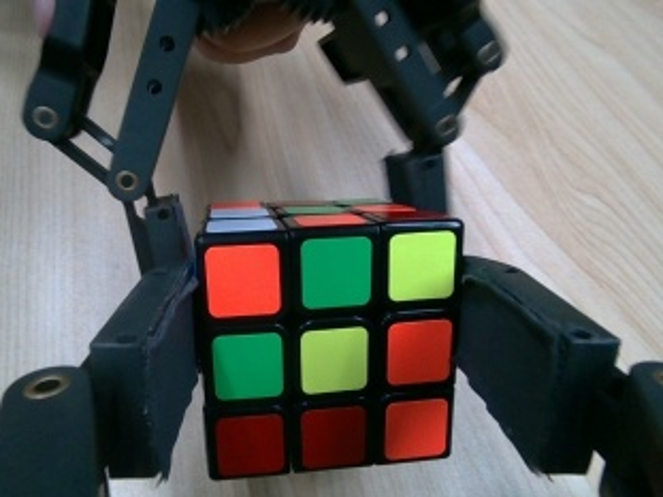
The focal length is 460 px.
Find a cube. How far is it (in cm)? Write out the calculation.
Position in the image: (329, 353)
Edges: (196, 340), (454, 336)
Size in pixels = √((454 − 196)² + (340 − 336)²) = 258 px
Physical size ≈ 4.9 cm
Distance = focal length × physical size / size in pixels = 460 × 4.9 / 258 = 8.7 cm
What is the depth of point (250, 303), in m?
0.08
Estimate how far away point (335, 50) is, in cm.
14.9
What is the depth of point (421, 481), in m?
0.14
